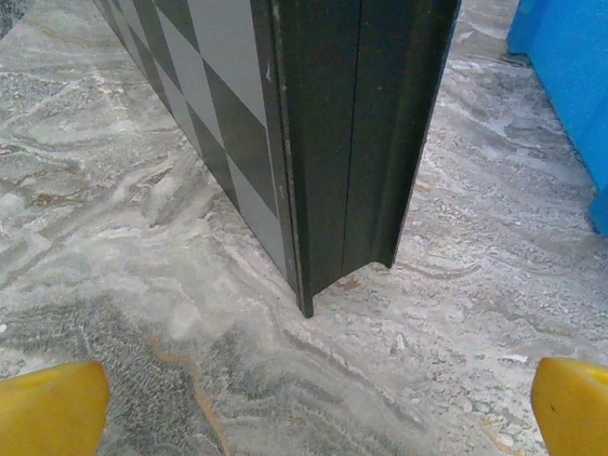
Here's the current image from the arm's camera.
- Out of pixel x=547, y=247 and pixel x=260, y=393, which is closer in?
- Pixel x=260, y=393.
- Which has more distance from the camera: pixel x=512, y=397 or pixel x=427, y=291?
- Pixel x=427, y=291.
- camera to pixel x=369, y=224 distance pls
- 15.0 cm.
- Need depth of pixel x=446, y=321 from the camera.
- 16.1 cm.
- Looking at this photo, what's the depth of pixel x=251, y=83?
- 9.6 cm.
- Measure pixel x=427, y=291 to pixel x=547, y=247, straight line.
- 5.8 cm.
